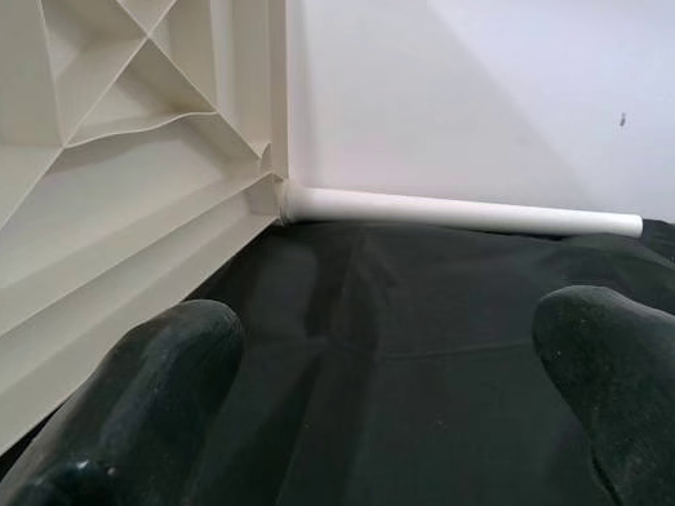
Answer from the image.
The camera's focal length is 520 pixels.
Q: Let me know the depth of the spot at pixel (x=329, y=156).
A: 23.4 inches
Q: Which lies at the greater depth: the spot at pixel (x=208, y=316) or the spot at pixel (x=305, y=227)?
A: the spot at pixel (x=305, y=227)
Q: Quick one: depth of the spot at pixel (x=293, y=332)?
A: 12.7 inches
